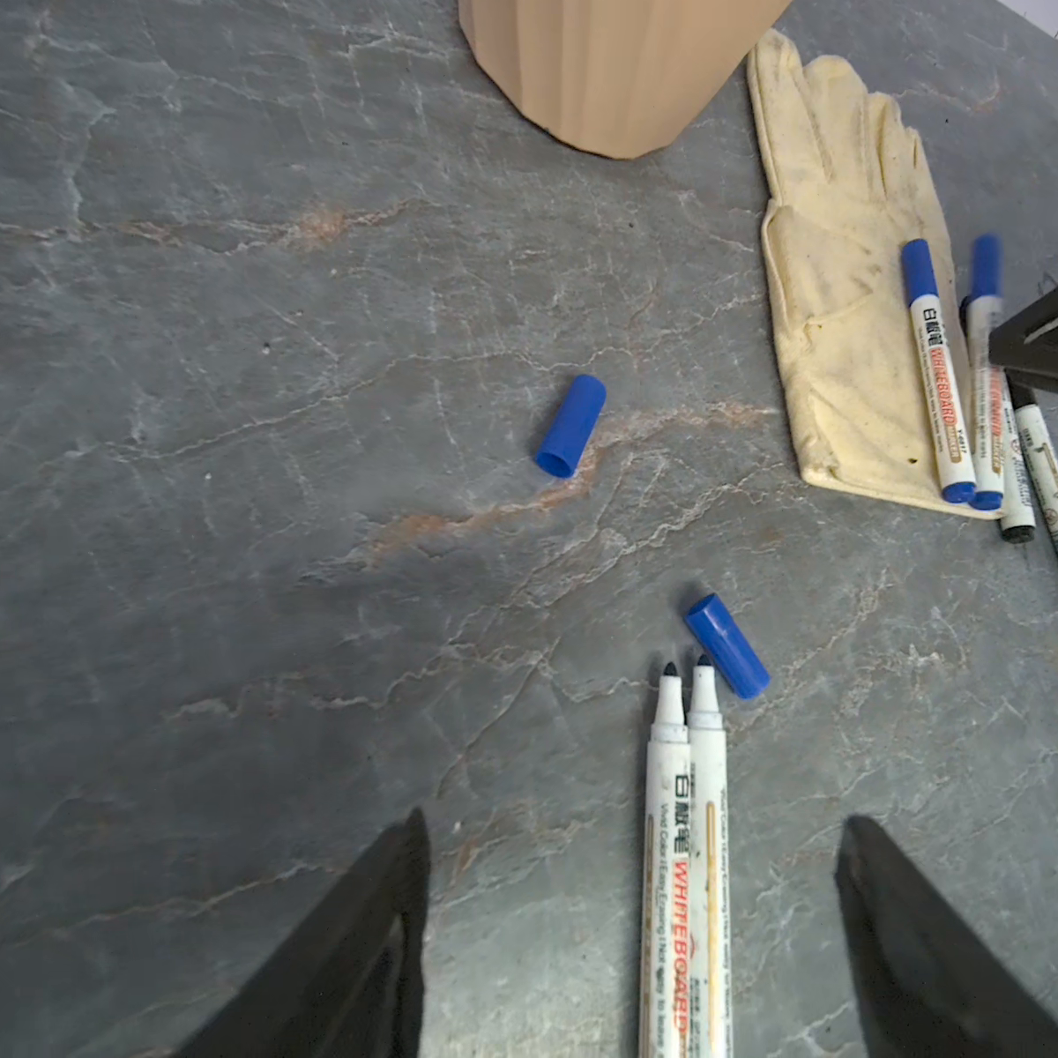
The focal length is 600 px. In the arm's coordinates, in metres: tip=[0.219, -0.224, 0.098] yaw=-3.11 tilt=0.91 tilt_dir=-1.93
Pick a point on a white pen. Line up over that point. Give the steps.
White pen: at (710, 835)
Where the gripper would land: (477, 819)
Offset right in the picture ≈ 0.067 m
Offset up in the picture ≈ -0.006 m
Picture right, in the arm's axes = (cos(yaw), sin(yaw)) = (cos(-3.11), sin(-3.11)) = (-1.000, -0.032)
Picture up, in the arm's axes = (-sin(yaw), cos(yaw)) = (0.032, -1.000)
Move = offset right × picture right + offset up × picture up = 0.067 × (-1.000, -0.032) + (-0.006) × (0.032, -1.000) = (-0.067, 0.004) m
Target = tip + move = (0.219, -0.224) + (-0.067, 0.004) = (0.152, -0.220) m
Length of the move = √((-0.067)² + 0.004²) = 0.067 m
Lined up before the move (within 0.02 m)? 0.067 ≥ 0.02, so no
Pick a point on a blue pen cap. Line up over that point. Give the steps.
Blue pen cap: at (916, 255)
Where the gripper would land: (477, 819)
Offset right in the picture ≈ 0.206 m
Offset up in the picture ≈ 0.245 m
Picture right, in the arm's axes = (cos(yaw), sin(yaw)) = (cos(-3.11), sin(-3.11)) = (-1.000, -0.032)
Picture up, in the arm's axes = (-sin(yaw), cos(yaw)) = (0.032, -1.000)
Move = offset right × picture right + offset up × picture up = 0.206 × (-1.000, -0.032) + 0.245 × (0.032, -1.000) = (-0.198, -0.252) m
Target = tip + move = (0.219, -0.224) + (-0.198, -0.252) = (0.021, -0.476) m
Length of the move = √((-0.198)² + (-0.252)²) = 0.320 m
Lined up before the move (within 0.02 m)? 0.320 ≥ 0.02, so no
